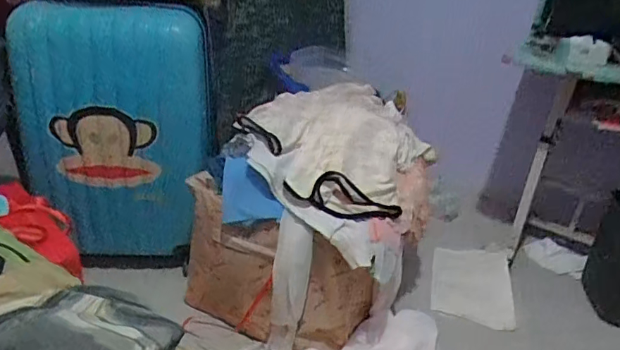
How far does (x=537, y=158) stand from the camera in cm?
128.6

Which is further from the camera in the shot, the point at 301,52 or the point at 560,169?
the point at 301,52

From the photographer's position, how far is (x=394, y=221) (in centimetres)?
100.7

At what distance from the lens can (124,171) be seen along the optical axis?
1.097 m

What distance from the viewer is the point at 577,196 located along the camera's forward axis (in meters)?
1.420

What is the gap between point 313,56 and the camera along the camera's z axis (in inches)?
60.93

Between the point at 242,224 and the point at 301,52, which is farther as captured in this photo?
the point at 301,52

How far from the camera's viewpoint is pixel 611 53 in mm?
1142

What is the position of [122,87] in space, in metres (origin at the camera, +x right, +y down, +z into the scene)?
(-0.382, -0.179, 1.026)

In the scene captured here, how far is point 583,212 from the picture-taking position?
57.38 inches

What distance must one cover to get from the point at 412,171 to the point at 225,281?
474mm

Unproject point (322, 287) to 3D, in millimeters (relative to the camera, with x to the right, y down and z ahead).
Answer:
(25, 224, 1002)

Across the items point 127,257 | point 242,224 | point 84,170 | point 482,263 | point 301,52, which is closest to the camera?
point 242,224

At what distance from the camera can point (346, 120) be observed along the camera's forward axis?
1017mm

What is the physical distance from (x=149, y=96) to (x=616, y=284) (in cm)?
117.8

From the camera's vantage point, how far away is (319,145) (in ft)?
3.097

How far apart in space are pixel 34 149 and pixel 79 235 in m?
0.233

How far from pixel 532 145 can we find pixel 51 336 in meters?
1.491

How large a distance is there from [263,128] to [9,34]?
1.804ft

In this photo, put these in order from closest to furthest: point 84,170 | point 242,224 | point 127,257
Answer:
point 242,224 < point 84,170 < point 127,257

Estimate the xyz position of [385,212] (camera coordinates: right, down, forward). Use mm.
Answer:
(148, 74, 984)

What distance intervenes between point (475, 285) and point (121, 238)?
948mm

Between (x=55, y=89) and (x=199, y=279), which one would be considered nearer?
(x=55, y=89)
